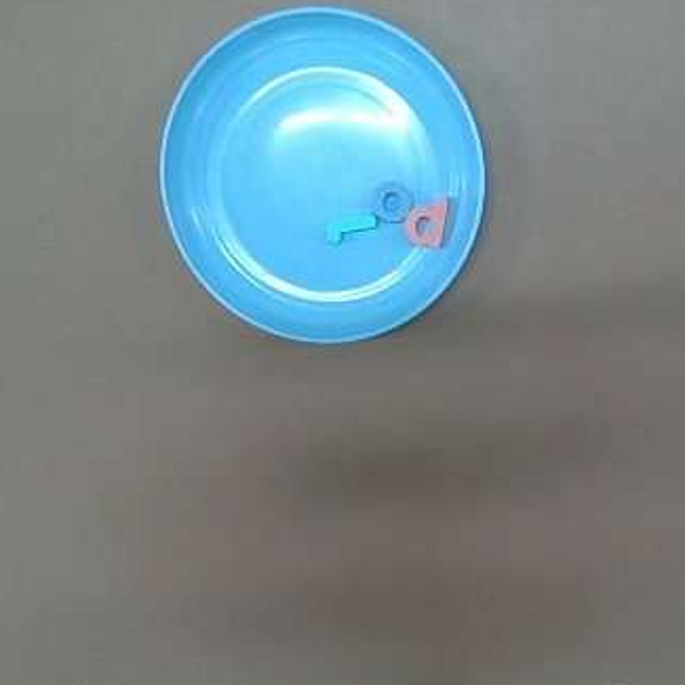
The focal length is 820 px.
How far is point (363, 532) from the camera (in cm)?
58.7
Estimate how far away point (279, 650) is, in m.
0.617
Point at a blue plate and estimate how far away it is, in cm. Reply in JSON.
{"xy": [321, 150], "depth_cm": 51.0}
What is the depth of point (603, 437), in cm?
56.0
